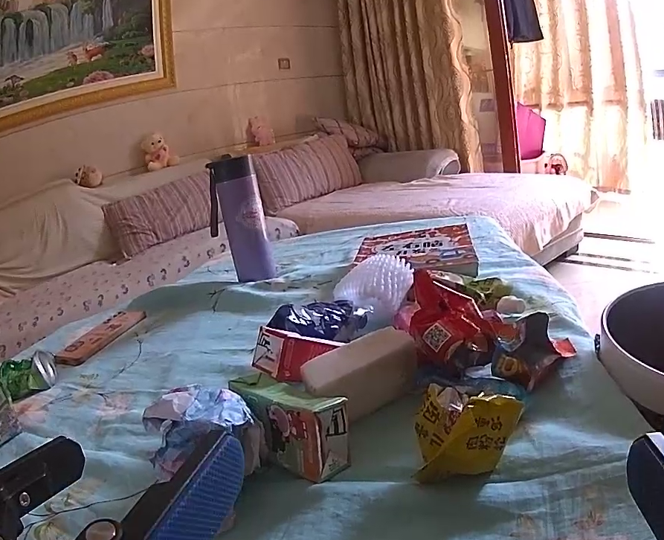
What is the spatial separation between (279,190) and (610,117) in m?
2.664

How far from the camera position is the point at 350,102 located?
317.1 centimetres

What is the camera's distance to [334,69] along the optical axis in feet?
10.264

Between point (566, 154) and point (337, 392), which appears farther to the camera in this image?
point (566, 154)

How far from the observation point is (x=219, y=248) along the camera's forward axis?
6.040 ft

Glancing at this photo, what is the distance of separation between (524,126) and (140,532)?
3.719m

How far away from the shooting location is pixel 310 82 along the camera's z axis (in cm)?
304.5

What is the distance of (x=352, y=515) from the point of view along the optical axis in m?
0.222

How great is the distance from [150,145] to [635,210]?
3.103 meters

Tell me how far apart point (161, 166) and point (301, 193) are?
2.719 feet

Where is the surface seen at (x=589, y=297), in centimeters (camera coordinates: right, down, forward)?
(96.6, 9.5, 153.6)

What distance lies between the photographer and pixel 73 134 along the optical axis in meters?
2.147

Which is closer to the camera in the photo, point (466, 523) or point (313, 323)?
point (466, 523)

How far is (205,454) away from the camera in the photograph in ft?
0.325

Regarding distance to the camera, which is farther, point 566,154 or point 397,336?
point 566,154

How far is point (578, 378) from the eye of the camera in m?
0.278

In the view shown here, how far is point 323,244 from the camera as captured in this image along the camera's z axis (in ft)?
2.820

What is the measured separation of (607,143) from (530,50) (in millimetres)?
1058

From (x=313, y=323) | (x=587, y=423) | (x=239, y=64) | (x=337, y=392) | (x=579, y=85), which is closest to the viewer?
(x=587, y=423)

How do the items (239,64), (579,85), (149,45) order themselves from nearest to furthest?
(149,45), (239,64), (579,85)

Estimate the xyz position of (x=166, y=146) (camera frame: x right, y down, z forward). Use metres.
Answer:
(-0.967, -0.697, 2.445)

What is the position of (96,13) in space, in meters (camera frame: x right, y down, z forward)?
(-1.430, -1.441, 2.069)

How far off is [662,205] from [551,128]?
1.246 metres
